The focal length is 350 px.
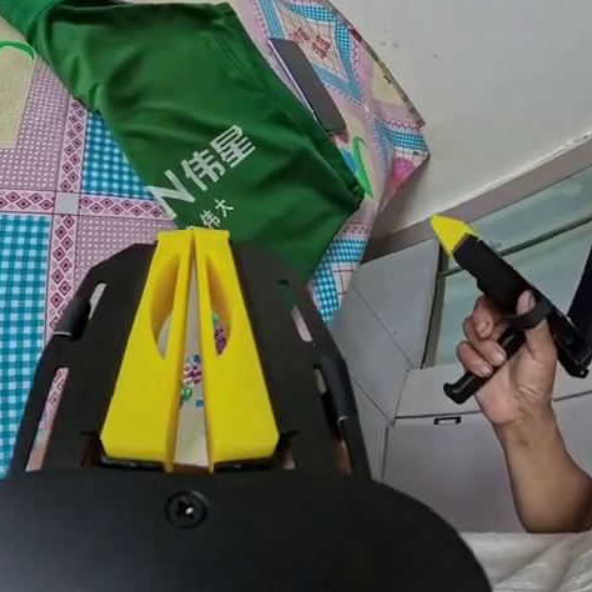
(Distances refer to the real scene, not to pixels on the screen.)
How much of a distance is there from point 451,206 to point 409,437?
154.8 centimetres

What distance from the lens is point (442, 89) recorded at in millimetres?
727

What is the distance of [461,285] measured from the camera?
2721mm

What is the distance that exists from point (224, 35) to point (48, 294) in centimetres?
39.3

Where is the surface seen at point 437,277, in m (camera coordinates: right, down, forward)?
(1.207, -0.122, 2.937)

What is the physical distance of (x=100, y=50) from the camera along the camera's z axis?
0.240 m

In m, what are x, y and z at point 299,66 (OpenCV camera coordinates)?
(0.024, -0.372, 0.509)

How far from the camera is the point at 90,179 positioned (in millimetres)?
251

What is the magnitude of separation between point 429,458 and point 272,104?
2016 mm

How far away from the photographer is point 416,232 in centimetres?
102.9

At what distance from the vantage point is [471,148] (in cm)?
80.9

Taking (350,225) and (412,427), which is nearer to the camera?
(350,225)

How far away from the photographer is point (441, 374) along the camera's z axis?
2113 mm

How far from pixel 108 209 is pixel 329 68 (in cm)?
58.5

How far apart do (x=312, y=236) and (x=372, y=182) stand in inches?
10.10

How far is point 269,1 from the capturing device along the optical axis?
552mm

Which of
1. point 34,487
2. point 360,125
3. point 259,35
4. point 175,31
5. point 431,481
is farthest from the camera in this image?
point 431,481

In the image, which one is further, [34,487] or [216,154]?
[216,154]

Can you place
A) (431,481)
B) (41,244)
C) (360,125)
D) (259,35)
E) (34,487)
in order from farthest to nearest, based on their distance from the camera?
(431,481), (360,125), (259,35), (41,244), (34,487)

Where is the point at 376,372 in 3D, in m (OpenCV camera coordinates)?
(0.479, 0.447, 2.070)

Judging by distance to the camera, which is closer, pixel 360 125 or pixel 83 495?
pixel 83 495

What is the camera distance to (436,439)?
74.39 inches

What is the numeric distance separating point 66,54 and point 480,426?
213.7 cm
